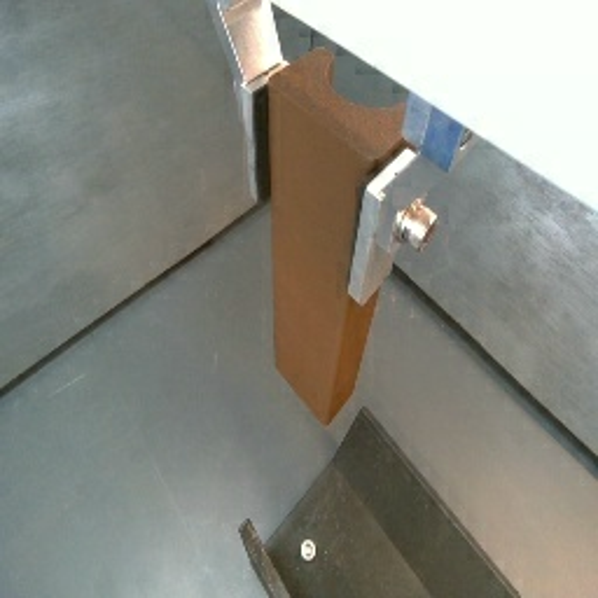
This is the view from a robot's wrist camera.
shallower of point (174, 421) and point (342, 307)	Point (342, 307)
point (29, 181) farther than point (318, 160) by	16.8 centimetres
depth at point (230, 444)	28.3 centimetres
point (248, 73) distance from lens	12.6 centimetres
point (501, 262) camera distance	30.6 centimetres
point (230, 444) ↔ point (501, 262) distance	24.9 centimetres
point (29, 181) to point (174, 421) dist	19.0 centimetres
dist point (342, 307) to point (248, 73)	7.9 centimetres
